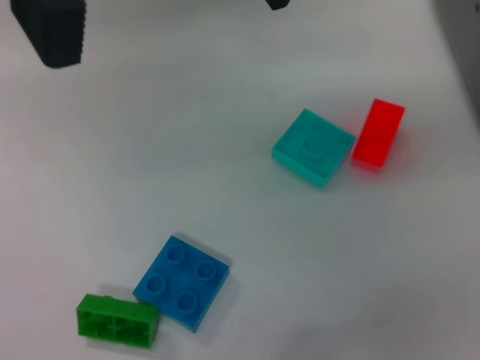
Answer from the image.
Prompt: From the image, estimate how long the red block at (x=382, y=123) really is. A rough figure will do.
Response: It comes to about 3 cm.

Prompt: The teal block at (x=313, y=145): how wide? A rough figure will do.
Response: 3 cm or so.

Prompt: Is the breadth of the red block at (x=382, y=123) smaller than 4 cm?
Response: yes

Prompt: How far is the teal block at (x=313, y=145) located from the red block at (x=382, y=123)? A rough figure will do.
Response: Roughly 3 cm.

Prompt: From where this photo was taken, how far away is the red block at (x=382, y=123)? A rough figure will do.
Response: The red block at (x=382, y=123) sits about 22 cm away.

